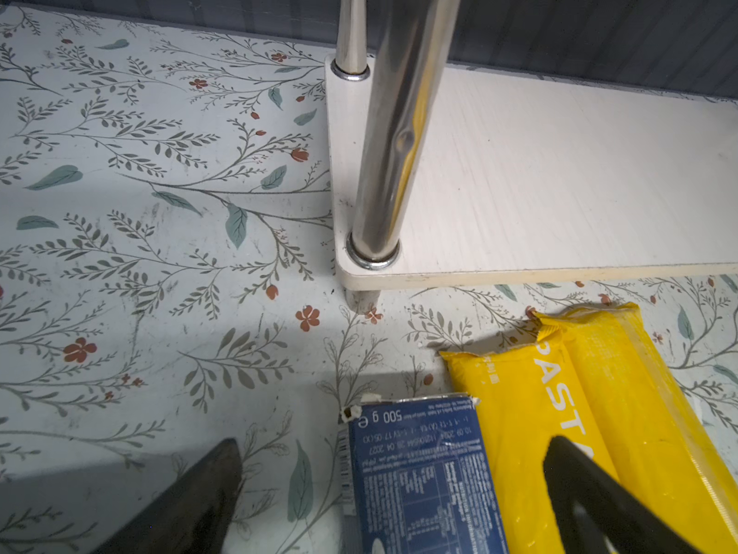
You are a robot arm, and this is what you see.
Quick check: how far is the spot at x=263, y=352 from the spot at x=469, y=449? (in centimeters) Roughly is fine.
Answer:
Just about 13 cm.
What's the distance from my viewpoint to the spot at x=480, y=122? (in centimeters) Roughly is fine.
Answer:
That's 24 cm.
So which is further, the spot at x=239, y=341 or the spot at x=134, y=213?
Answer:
I'd go with the spot at x=134, y=213.
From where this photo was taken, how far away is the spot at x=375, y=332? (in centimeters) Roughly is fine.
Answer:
I'd estimate 22 cm.
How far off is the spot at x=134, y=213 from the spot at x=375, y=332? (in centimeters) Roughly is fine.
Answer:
I'd say 19 cm.
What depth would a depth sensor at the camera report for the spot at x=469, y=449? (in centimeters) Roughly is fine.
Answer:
Maybe 16 cm.
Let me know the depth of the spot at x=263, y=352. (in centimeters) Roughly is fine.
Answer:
Approximately 20 cm.
